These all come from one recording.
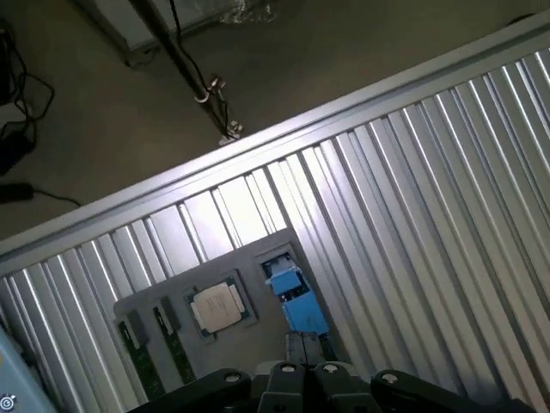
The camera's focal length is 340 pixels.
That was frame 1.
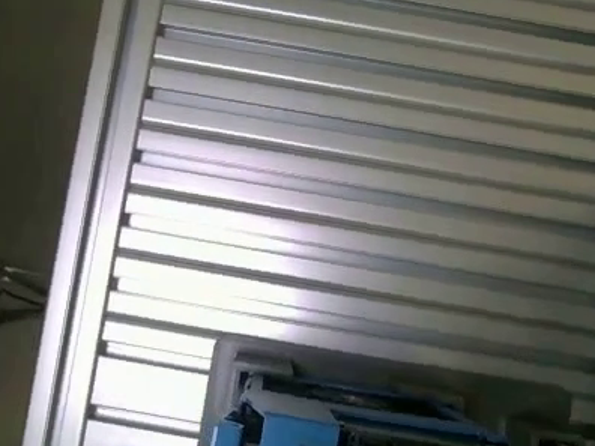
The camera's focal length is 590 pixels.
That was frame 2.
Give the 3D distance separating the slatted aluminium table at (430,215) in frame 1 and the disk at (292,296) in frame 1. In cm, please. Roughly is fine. 23 cm
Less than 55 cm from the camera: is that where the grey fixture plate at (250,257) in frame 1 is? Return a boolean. true
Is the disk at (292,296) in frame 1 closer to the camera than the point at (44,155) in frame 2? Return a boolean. true
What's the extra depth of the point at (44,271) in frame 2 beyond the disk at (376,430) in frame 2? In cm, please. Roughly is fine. 97 cm
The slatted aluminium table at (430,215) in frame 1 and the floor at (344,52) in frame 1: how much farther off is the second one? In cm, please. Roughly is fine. 86 cm
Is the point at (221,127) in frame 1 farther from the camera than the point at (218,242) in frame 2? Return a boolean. true
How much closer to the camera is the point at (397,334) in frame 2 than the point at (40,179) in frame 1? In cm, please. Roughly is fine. 86 cm
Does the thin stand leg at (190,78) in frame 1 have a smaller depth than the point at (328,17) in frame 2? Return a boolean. false
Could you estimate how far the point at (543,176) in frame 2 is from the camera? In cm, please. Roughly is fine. 37 cm
